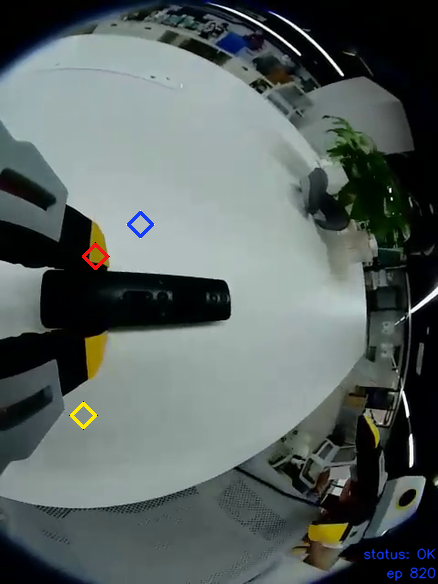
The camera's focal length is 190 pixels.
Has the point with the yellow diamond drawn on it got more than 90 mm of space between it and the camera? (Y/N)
Y

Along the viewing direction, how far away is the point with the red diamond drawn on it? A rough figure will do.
Approx. 86 mm

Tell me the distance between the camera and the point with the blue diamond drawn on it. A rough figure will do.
Approx. 151 mm

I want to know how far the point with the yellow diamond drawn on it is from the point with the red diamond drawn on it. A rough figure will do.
Approx. 123 mm

